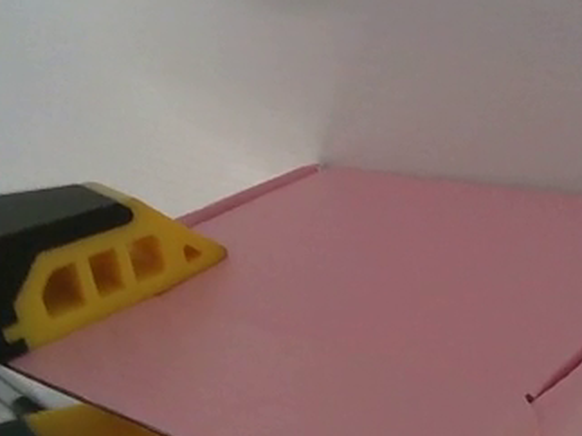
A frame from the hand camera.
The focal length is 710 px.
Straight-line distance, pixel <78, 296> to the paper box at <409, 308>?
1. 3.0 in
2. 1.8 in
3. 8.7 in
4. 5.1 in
1
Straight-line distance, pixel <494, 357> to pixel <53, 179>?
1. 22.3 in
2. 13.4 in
2
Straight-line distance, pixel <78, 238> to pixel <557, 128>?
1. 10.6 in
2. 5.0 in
2
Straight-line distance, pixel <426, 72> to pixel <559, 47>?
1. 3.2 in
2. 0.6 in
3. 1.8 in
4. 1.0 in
3
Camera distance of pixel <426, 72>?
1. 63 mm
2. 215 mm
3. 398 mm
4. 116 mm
2
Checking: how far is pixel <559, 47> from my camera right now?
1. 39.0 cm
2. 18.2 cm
2
